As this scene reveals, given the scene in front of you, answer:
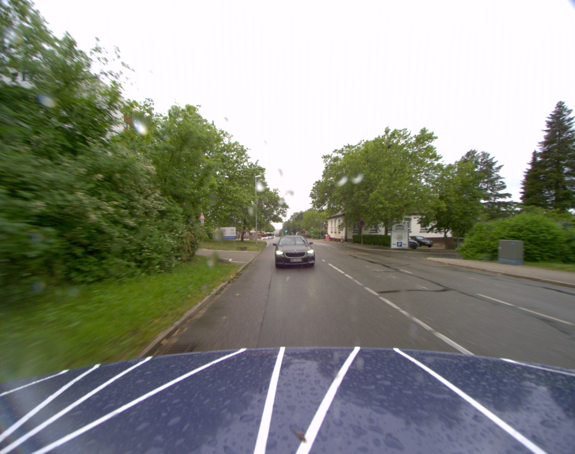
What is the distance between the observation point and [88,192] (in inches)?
209

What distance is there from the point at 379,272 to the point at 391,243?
48.5 ft

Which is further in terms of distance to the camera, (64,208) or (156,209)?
(156,209)

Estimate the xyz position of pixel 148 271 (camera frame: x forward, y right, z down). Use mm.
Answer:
(6561, -4235, 1353)

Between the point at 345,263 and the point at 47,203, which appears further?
the point at 345,263

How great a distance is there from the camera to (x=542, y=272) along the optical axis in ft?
28.3

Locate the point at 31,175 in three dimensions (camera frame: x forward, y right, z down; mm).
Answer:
(4432, -5201, -1042)

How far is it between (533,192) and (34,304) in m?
47.1

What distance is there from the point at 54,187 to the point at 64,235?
101cm

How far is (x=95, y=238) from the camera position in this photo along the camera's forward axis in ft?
18.6

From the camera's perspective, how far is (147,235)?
682 cm

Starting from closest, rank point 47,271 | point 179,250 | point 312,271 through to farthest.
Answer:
point 47,271 < point 179,250 < point 312,271

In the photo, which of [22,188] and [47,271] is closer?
[22,188]

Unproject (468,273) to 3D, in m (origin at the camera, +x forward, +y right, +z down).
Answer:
(9.20, 7.43, 1.92)

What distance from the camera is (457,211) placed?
19.9 meters

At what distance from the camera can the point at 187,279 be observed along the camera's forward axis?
6863 mm

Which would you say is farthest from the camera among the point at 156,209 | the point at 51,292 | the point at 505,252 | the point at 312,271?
the point at 505,252

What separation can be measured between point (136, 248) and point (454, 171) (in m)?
23.6

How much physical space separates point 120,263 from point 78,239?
1.64 meters

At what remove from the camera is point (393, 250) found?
21.6 meters

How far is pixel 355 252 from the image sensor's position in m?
19.0

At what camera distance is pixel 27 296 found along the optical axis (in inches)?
149

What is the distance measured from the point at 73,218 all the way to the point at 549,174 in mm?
43370
